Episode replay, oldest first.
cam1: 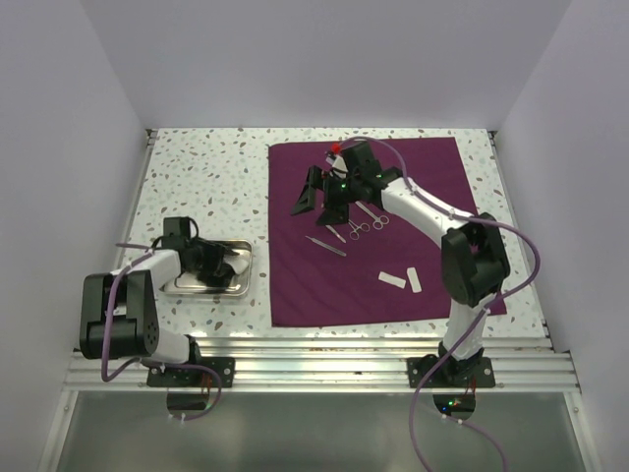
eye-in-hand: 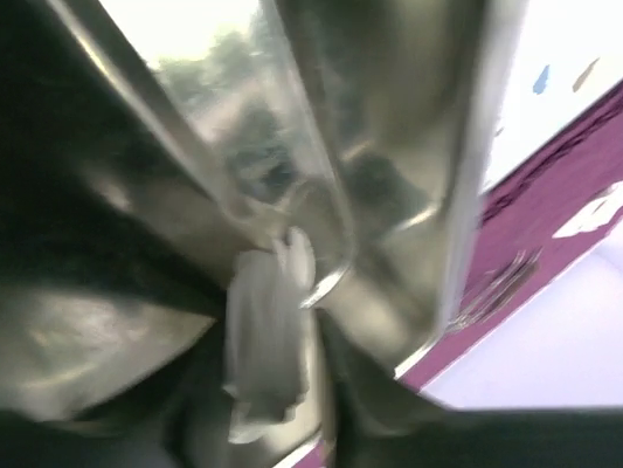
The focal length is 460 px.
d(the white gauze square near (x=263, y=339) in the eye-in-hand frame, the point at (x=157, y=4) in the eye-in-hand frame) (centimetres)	8
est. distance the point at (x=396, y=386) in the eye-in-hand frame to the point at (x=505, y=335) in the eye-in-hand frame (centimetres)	91
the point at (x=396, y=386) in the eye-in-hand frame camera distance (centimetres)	8
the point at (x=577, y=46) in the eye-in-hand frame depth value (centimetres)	17
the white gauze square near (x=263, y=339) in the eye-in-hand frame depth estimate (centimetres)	12
